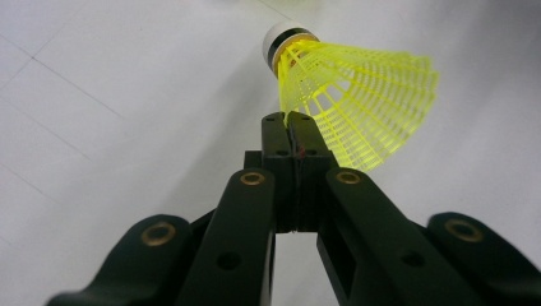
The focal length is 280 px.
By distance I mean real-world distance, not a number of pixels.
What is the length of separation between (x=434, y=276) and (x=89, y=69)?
206mm

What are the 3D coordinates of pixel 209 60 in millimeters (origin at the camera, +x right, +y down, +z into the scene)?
(-40, -61, 182)

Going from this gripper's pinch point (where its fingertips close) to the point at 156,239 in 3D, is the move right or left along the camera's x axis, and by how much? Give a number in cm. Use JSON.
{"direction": "left", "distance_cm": 2.9}

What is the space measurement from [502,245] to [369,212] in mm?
26

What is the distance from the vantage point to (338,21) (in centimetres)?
19.5

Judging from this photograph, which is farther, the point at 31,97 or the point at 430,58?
the point at 430,58

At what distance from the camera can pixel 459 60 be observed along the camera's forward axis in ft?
0.641

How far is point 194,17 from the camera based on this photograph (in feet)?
0.614

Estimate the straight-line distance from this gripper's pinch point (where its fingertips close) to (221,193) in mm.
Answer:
74

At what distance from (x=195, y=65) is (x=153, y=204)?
92mm

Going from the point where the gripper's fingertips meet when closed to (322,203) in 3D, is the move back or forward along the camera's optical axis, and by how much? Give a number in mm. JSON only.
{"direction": "back", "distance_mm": 26}

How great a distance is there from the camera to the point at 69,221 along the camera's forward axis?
157 millimetres

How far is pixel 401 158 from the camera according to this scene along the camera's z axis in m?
0.179

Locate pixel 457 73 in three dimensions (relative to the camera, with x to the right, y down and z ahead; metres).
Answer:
(0.131, -0.056, 0.193)

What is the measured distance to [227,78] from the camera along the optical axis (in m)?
0.180

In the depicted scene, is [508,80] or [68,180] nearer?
[68,180]

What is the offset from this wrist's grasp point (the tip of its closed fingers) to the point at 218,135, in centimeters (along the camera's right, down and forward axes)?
(-3.7, -0.6, 6.5)

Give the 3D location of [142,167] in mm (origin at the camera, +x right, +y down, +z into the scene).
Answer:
(-77, 9, 166)

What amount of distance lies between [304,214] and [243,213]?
0.095ft

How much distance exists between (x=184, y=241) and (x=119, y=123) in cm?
13.9

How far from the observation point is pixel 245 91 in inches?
7.08

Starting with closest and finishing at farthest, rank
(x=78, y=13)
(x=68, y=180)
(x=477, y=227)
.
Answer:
(x=477, y=227) → (x=68, y=180) → (x=78, y=13)

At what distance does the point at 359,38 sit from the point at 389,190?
4.18 inches

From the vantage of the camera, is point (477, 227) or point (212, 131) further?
point (212, 131)

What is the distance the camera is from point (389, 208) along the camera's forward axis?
0.065m

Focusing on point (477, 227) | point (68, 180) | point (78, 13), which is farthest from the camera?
point (78, 13)

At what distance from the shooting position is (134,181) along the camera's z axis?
16.4cm
